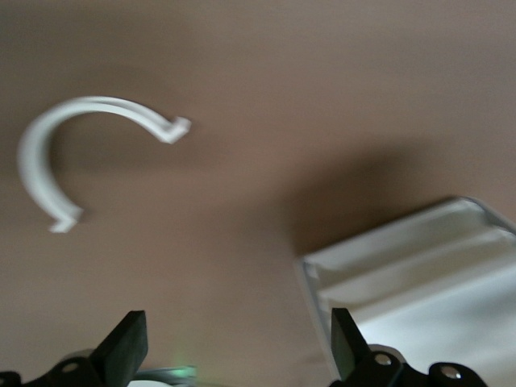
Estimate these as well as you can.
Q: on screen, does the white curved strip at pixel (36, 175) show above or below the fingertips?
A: above
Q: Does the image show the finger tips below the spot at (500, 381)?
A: no
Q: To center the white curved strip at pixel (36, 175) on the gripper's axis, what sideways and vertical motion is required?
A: left 223 millimetres; up 71 millimetres
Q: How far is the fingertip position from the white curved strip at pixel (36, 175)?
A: 286 millimetres
